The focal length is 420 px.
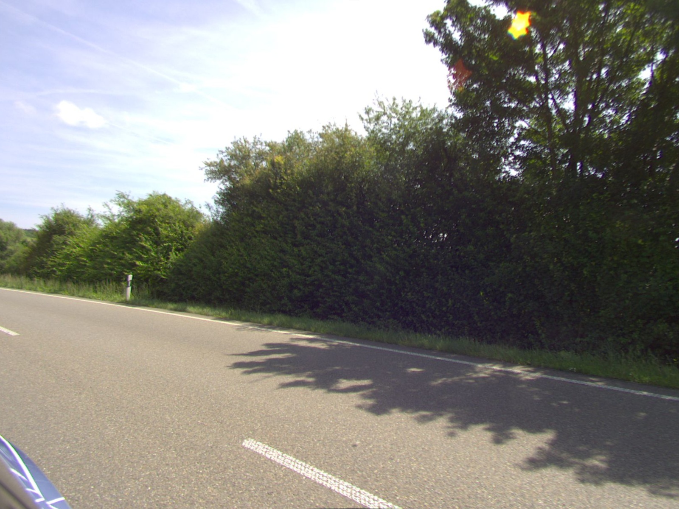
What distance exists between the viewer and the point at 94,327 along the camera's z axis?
978 centimetres

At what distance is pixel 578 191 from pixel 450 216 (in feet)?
8.94

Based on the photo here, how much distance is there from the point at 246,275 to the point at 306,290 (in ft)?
9.17

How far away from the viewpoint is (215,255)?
1578 centimetres

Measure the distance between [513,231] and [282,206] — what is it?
8.06 meters

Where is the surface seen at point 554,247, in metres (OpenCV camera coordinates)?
(4.02, -0.12, 7.77)

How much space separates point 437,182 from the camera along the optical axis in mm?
10047

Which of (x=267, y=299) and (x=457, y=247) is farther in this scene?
(x=267, y=299)

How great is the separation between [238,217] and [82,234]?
1630 centimetres

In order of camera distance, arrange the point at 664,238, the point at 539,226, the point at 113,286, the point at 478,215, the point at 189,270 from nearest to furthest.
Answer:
the point at 664,238, the point at 539,226, the point at 478,215, the point at 189,270, the point at 113,286

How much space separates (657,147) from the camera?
22.7ft

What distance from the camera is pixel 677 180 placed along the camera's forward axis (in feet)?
21.8

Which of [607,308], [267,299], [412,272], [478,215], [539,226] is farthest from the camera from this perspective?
[267,299]

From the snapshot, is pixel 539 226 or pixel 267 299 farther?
pixel 267 299

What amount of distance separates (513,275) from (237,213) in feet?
36.0

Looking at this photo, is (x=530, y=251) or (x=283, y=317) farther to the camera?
(x=283, y=317)

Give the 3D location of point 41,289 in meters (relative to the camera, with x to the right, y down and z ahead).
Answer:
(-15.15, 1.76, 22.26)

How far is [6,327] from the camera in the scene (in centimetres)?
1002

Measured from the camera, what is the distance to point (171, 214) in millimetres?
20081

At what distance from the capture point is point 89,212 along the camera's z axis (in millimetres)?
29474

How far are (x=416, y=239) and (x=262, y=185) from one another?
6.37 meters

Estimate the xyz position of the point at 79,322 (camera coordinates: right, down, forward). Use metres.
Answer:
(-6.31, 1.61, 10.56)

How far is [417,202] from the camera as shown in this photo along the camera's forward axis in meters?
10.6
